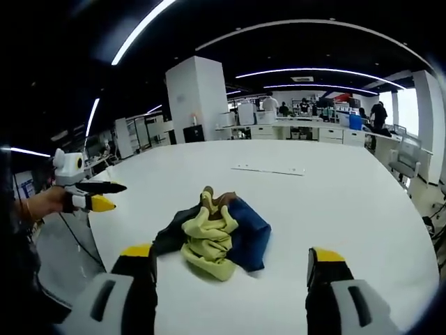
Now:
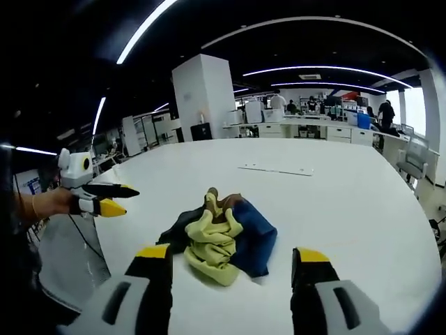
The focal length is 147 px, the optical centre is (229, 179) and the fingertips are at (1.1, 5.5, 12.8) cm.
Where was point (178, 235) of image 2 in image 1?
[175, 233]
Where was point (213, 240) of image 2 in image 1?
[210, 236]
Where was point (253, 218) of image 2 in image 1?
[248, 215]
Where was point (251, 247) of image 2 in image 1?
[246, 243]
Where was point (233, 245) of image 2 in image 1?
[229, 240]
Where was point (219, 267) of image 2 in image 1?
[217, 262]
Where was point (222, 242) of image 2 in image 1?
[219, 238]
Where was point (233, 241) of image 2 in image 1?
[228, 236]
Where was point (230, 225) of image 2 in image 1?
[226, 221]
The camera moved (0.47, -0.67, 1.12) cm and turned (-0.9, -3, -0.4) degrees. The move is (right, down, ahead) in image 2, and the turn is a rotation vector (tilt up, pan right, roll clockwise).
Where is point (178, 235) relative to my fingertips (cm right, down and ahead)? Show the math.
Same point in image 1: (175, 233)
Lens distortion: small
With the camera's turn undone = (175, 233) rotated by (0.9, 3, 0.4) degrees = (183, 229)
Shift in y = 229 - 235 = -6 px, too small to triangulate
Depth by eye ~ 26.6 cm
Right of the camera ~ -10.0 cm
Down from the camera ~ 11.1 cm
Offset = (right, down, depth) - fingertips = (-10.0, 11.1, 26.6) - (1.1, 5.5, 12.8) = (-11.1, 5.6, 13.8) cm
Is that point where the fingertips would close? no
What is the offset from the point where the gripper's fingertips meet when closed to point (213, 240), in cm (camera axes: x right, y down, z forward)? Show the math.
Same point in image 1: (210, 236)
Lens distortion: small
With the camera's turn undone = (210, 236) rotated by (0.9, 3, 0.4) degrees = (217, 233)
Shift in y = 233 - 240 = -7 px, too small to triangulate
Depth by eye ~ 20.3 cm
Right of the camera ~ -2.3 cm
Down from the camera ~ 8.9 cm
Offset = (right, down, depth) - fingertips = (-2.3, 8.9, 20.3) - (1.1, 5.5, 12.8) = (-3.4, 3.4, 7.5) cm
Is that point where the fingertips would close? no
